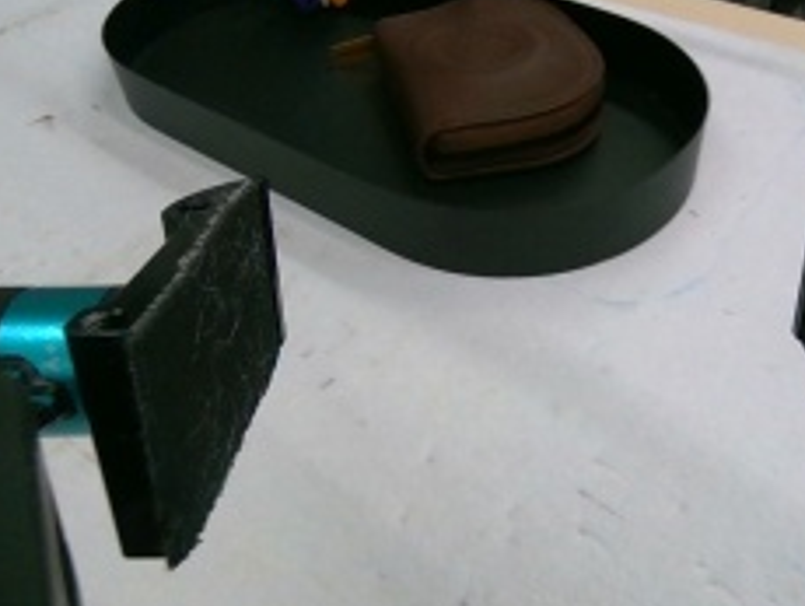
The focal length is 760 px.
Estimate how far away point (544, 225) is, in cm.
24.9
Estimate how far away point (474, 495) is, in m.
0.204
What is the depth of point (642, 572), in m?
0.187
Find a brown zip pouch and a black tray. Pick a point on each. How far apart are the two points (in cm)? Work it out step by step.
Brown zip pouch: at (491, 64), depth ≈ 31.1 cm
Black tray: at (236, 82), depth ≈ 37.1 cm
Gap across the image ≈ 12.4 cm
Depth gap = 37.1 − 31.1 = 6.0 cm
Straight-line distance = √(gap across the image² + depth gap²) = √(12.4² + 6.0²) = 13.8 cm
